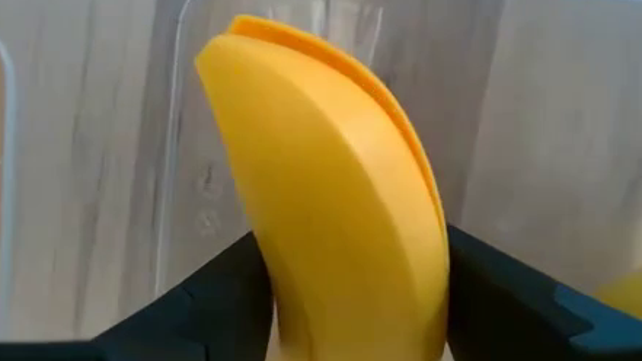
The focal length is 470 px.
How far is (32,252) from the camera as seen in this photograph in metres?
0.13

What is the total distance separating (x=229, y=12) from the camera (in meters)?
0.12

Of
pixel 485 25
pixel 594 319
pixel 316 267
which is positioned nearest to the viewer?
pixel 594 319

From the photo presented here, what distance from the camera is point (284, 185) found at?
0.08 meters

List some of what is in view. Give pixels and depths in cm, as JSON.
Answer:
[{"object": "yellow banana", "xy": [334, 149], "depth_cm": 7.8}]

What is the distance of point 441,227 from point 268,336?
0.04 metres

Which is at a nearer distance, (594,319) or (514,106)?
(594,319)

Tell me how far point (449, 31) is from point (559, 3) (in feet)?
0.09

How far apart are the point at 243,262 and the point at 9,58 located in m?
0.10

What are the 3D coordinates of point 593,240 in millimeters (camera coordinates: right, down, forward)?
(72, 16, 126)

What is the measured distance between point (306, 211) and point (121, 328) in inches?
1.34

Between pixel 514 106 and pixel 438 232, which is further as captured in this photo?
pixel 514 106

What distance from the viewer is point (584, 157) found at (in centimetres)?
12.4

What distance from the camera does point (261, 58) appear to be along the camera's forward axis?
8.1cm

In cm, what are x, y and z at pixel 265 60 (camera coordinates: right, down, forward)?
(-1.0, -2.1, 8.1)

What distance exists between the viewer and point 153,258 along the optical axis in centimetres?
13.2

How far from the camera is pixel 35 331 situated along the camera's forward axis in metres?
0.14

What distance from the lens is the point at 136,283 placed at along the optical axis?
133mm
